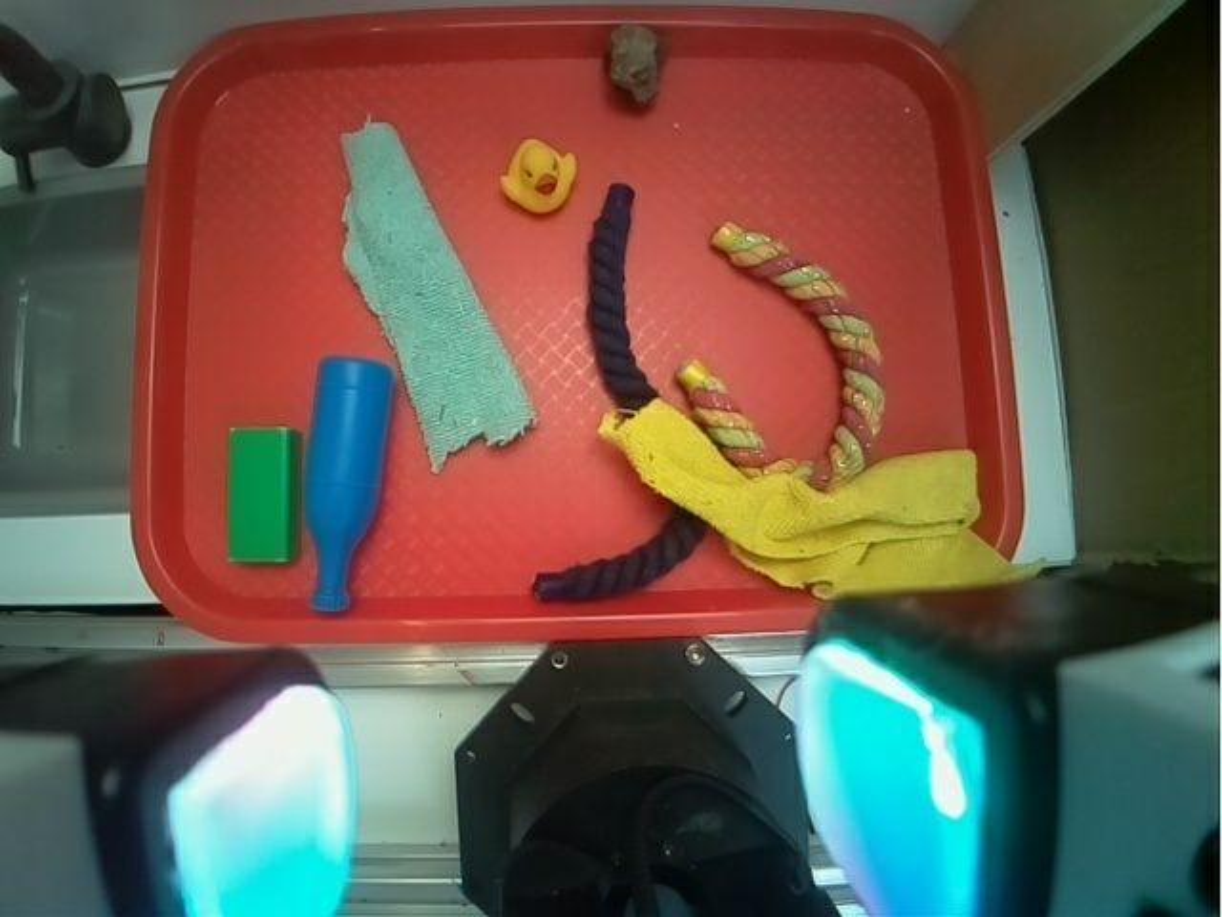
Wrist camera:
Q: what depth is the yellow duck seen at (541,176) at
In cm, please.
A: Estimated at 29.2 centimeters.
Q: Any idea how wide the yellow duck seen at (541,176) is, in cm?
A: Roughly 3.2 centimeters.
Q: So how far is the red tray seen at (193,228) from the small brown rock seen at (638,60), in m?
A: Just about 0.229 meters.
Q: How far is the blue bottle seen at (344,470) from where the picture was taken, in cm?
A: I'd estimate 27.0 centimeters.
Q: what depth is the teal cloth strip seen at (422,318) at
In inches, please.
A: I'd estimate 11.5 inches.
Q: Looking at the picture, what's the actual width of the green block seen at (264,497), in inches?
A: roughly 1.2 inches
